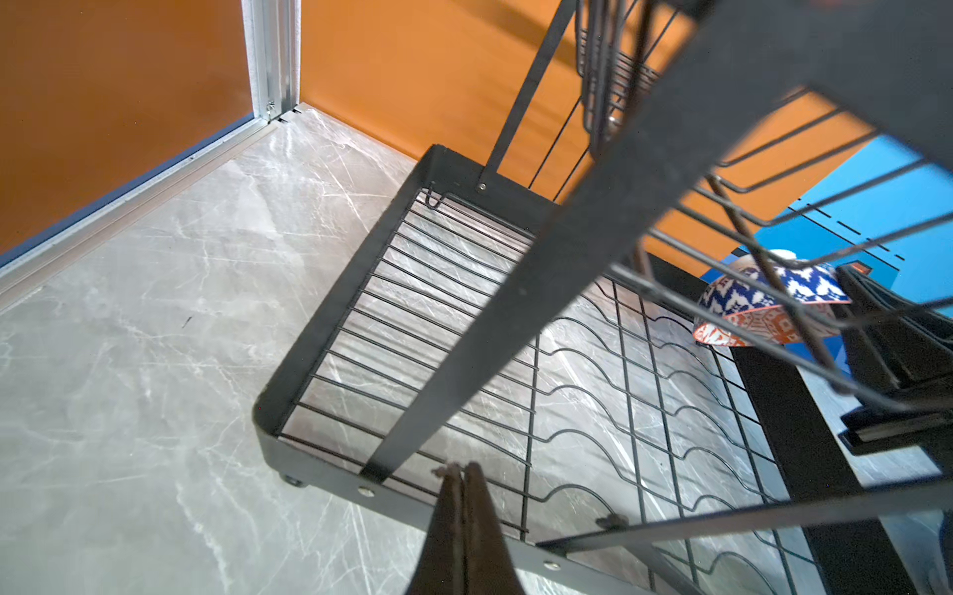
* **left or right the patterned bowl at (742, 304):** right
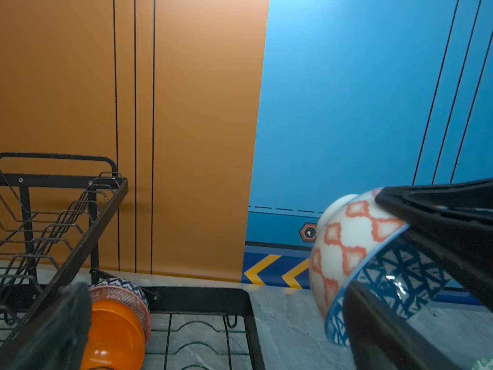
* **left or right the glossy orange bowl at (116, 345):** left
